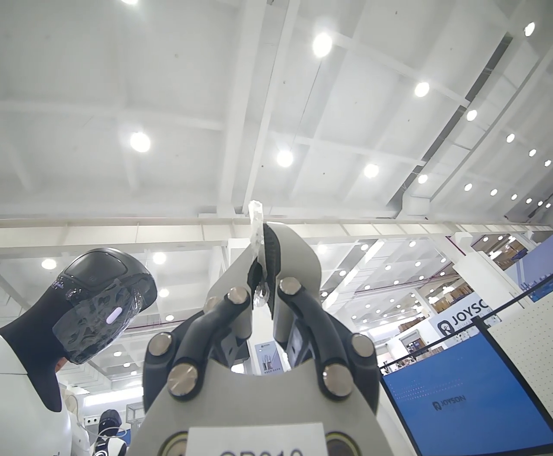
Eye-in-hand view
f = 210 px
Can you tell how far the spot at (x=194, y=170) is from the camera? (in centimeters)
about 427.1 cm
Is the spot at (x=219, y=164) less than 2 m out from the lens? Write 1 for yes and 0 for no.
0
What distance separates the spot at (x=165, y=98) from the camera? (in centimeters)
about 346.9 cm
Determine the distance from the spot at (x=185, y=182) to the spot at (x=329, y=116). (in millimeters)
about 3315 mm
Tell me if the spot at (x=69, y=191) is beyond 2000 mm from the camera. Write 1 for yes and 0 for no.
1
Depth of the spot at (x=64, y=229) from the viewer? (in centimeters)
about 350.3 cm
